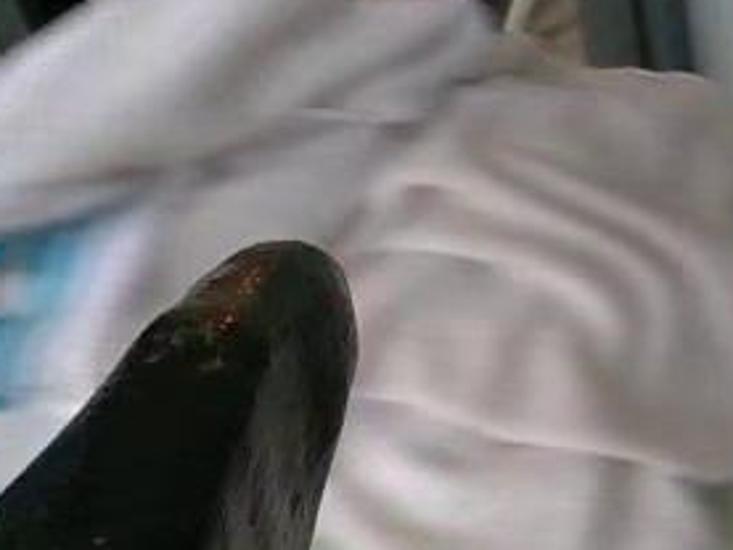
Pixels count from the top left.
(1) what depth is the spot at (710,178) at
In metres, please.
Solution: 0.31 metres
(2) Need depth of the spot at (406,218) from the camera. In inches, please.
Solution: 11 inches
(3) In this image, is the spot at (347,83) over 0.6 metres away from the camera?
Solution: no
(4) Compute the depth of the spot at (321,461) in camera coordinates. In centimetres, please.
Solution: 10 centimetres
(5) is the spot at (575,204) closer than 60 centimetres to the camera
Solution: yes
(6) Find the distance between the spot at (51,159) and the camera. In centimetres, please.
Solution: 25 centimetres
